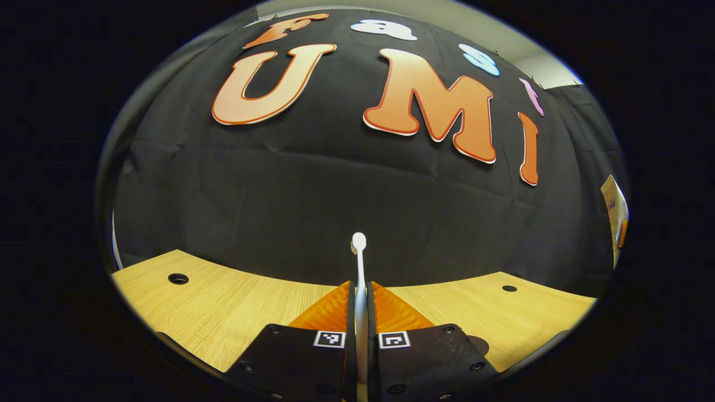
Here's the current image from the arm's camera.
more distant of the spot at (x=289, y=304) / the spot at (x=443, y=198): The spot at (x=443, y=198)
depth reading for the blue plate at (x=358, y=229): Not in the image
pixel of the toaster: Not in the image
